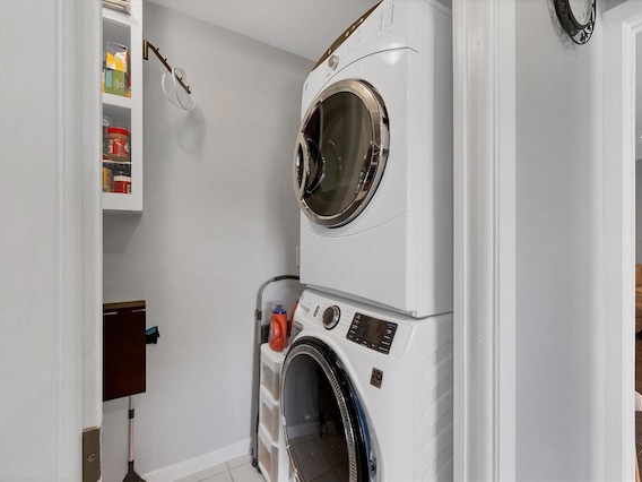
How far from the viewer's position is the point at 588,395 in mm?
1044

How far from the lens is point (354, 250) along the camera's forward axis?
3.34ft

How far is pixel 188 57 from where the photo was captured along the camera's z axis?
1641mm

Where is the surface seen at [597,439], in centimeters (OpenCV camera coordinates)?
(101, 73, 108)

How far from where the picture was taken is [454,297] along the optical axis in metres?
0.82

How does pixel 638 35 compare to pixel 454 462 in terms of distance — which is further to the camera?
pixel 638 35

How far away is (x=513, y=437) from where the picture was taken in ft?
2.48

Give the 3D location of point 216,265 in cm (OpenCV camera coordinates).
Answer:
(-61, 14, 174)

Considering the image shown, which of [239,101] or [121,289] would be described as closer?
[121,289]

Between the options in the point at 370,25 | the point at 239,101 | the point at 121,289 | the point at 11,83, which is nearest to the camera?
the point at 11,83

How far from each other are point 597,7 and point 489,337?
48.9 inches

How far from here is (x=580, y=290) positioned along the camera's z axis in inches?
39.3

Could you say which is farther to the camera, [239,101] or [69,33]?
[239,101]

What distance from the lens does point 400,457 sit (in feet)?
2.63

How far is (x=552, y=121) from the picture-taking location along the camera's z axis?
88cm

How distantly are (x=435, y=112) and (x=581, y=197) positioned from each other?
1.94ft

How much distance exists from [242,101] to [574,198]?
1704 millimetres

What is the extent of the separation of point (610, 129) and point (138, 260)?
6.89ft

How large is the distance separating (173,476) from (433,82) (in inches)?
86.4

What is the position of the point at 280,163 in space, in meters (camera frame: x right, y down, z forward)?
(-0.26, -0.50, 1.93)

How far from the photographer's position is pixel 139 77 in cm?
128

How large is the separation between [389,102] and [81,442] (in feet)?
3.22

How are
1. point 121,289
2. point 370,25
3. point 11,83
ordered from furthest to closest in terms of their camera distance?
point 121,289 → point 370,25 → point 11,83
